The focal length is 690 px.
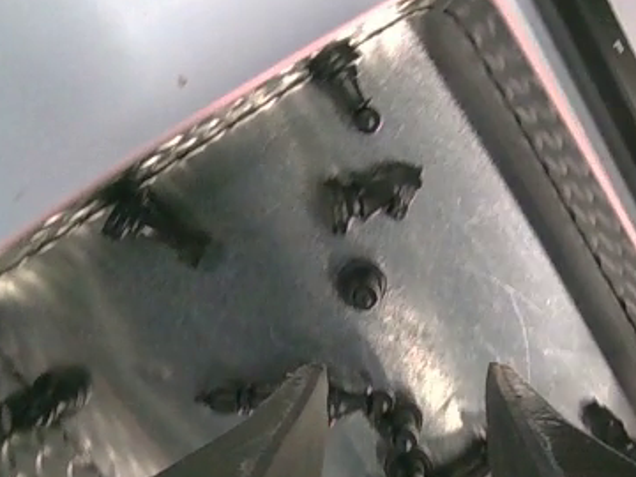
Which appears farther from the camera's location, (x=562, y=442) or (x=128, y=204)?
(x=128, y=204)

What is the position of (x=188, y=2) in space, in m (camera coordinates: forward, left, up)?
(0.210, 0.037, 0.068)

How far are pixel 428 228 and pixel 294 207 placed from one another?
4.2 cm

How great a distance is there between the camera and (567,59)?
7.95 inches

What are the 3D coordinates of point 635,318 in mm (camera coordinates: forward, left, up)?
(208, -101, -25)

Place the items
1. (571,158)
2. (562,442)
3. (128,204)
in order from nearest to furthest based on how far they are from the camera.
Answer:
(562,442)
(571,158)
(128,204)

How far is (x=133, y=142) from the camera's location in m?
0.215

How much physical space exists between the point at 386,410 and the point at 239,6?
0.130 m

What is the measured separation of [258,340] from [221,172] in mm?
53

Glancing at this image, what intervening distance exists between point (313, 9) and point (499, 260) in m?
0.094

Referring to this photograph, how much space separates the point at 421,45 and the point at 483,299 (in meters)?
0.080

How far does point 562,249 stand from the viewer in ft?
0.697

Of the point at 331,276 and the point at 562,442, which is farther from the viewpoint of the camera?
the point at 331,276

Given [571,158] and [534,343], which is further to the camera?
[534,343]

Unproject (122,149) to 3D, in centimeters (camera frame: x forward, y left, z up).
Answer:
(21.6, 5.7, 2.6)

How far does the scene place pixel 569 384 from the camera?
0.218 metres

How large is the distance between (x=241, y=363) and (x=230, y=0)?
0.355 feet

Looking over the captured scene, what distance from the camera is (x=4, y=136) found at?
216 millimetres

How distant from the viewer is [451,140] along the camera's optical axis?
20.9 centimetres

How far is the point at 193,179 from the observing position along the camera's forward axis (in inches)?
8.39

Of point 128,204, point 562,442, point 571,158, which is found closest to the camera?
point 562,442

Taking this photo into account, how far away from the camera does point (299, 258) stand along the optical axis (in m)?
0.216

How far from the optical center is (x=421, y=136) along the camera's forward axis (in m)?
0.210
